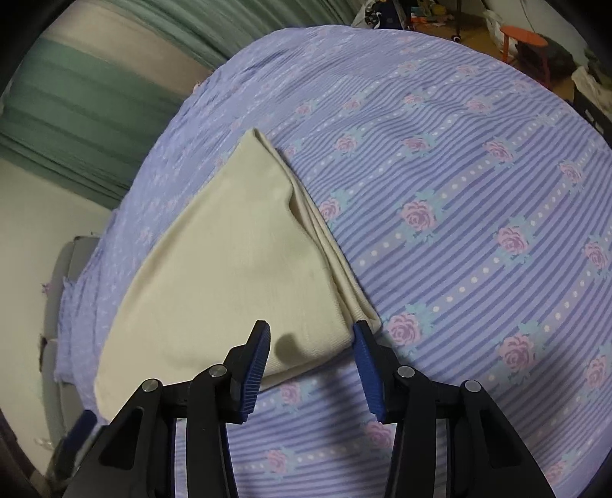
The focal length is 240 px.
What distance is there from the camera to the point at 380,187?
0.513ft

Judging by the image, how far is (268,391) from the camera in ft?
0.51

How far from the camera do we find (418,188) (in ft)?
0.46

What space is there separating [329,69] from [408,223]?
282 millimetres

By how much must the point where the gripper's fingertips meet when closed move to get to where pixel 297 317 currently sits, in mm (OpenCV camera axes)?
(-9, -3, 17)

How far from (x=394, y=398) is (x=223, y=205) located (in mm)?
226

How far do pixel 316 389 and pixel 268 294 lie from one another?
7.4cm

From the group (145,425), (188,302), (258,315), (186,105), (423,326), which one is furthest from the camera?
(186,105)

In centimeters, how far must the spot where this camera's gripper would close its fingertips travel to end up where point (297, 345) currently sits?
1.7

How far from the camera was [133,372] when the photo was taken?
0.820 feet

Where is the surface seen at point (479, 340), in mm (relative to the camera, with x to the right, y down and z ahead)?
(90, 40, 97)

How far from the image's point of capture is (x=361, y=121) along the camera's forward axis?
0.19m

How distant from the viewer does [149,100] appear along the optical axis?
125.5 cm

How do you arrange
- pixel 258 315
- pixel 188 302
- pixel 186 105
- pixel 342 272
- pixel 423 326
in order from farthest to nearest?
pixel 186 105 > pixel 188 302 > pixel 258 315 > pixel 342 272 > pixel 423 326

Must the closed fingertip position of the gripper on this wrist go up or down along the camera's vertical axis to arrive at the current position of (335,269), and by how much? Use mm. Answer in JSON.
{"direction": "up", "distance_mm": 33}

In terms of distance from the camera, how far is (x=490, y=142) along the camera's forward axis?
0.12 m

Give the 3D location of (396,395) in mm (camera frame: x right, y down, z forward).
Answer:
(29, 44, 67)

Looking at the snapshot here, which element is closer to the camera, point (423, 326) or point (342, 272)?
point (423, 326)

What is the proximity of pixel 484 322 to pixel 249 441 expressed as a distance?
0.19m

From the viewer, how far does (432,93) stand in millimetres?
157

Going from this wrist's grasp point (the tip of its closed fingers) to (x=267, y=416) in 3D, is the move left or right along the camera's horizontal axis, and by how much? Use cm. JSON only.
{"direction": "left", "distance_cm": 3.2}

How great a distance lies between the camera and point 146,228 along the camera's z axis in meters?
0.42

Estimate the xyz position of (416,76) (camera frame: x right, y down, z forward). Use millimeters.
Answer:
(114, -200, 173)

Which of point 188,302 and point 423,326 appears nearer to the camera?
point 423,326

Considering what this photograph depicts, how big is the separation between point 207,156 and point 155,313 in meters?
0.26

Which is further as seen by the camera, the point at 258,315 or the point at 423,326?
the point at 258,315

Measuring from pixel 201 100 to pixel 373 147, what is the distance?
79.8 cm
